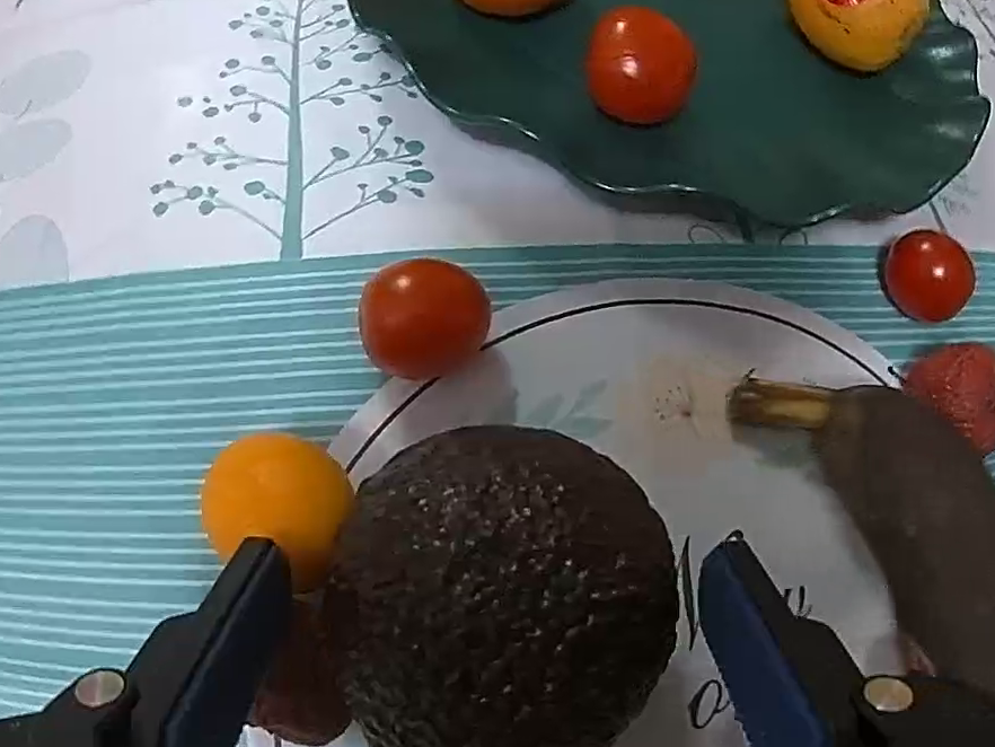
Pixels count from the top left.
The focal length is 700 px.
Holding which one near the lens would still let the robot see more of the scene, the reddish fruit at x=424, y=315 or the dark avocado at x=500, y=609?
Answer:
the reddish fruit
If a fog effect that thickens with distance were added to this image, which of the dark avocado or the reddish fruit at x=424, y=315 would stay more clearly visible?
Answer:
the dark avocado
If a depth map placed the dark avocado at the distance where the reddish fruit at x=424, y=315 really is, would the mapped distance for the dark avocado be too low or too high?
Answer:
too high
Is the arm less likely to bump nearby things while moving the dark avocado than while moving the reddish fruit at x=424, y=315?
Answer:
no
